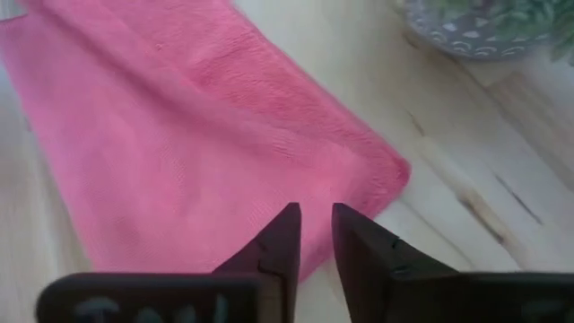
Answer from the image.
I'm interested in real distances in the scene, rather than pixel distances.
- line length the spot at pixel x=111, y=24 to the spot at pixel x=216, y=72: 11cm
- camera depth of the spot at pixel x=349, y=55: 18cm
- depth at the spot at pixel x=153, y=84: 20cm
